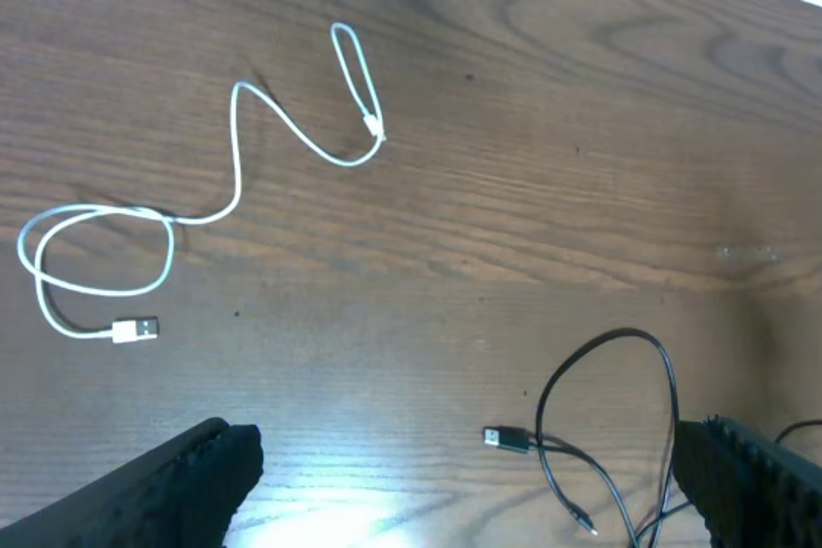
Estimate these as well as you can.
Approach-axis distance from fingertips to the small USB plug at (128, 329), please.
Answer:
Estimated 21.8 cm.
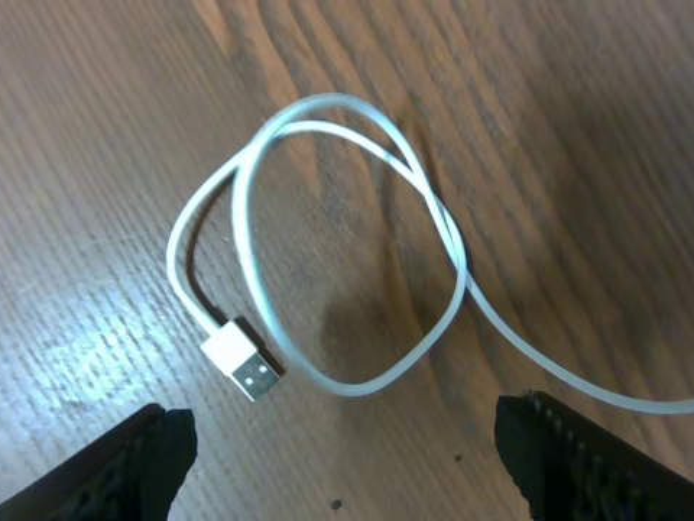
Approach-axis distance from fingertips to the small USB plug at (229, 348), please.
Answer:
Estimated 5.7 cm.
